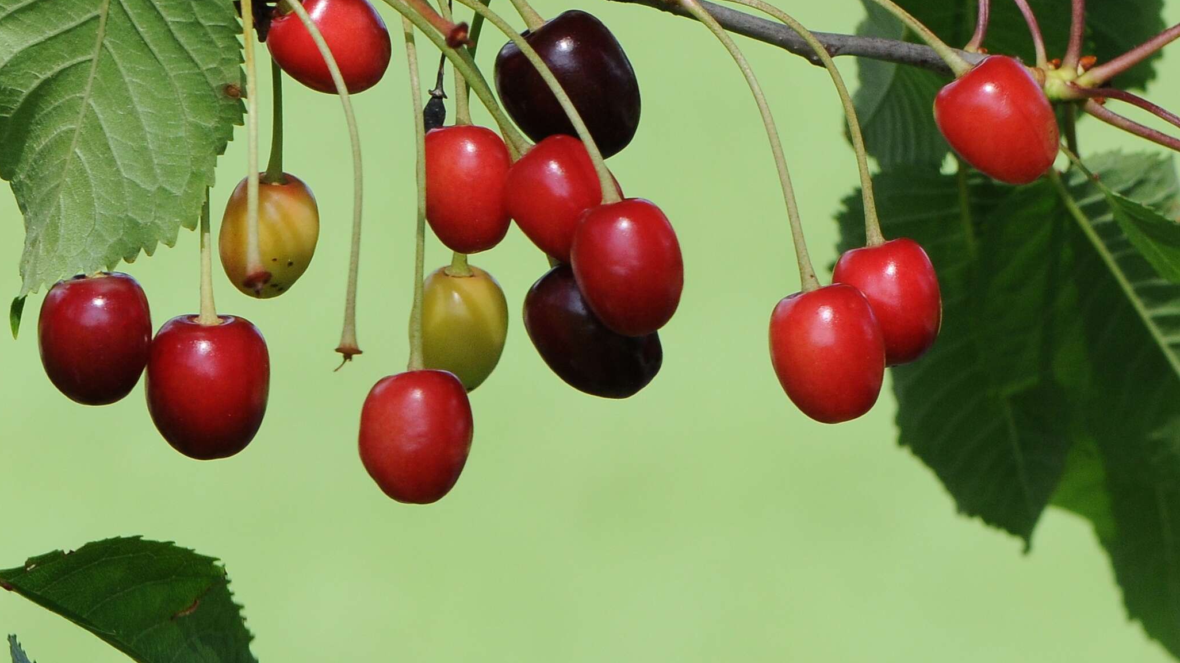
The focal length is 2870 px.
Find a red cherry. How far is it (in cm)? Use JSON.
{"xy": [208, 384], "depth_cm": 36.4}
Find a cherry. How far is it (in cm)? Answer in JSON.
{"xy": [577, 77], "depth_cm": 38.3}
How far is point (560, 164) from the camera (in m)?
0.37
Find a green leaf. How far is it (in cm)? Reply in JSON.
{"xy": [98, 65], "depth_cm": 36.3}
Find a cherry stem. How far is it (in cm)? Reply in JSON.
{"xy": [352, 149], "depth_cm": 40.6}
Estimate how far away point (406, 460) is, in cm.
36.4
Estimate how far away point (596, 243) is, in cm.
35.5
